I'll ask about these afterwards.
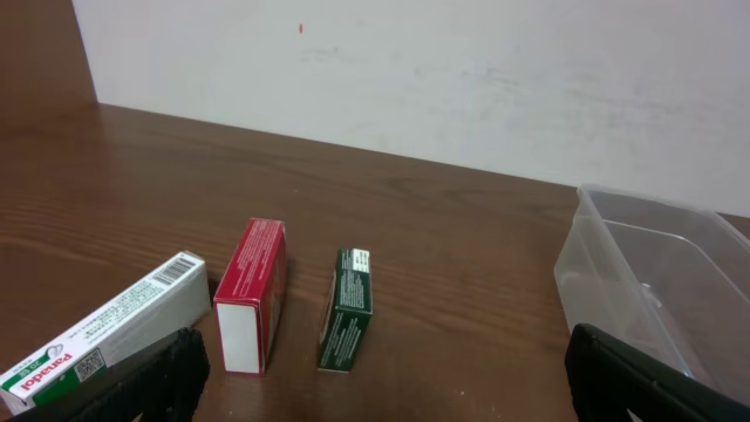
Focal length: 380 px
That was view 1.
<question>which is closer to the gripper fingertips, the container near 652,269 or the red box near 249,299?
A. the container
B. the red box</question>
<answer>B. the red box</answer>
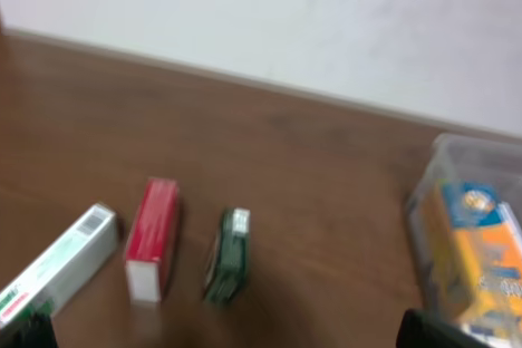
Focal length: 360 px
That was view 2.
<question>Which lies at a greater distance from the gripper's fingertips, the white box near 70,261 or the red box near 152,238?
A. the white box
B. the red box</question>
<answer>A. the white box</answer>
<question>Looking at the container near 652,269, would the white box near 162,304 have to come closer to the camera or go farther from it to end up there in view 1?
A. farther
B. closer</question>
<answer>A. farther</answer>
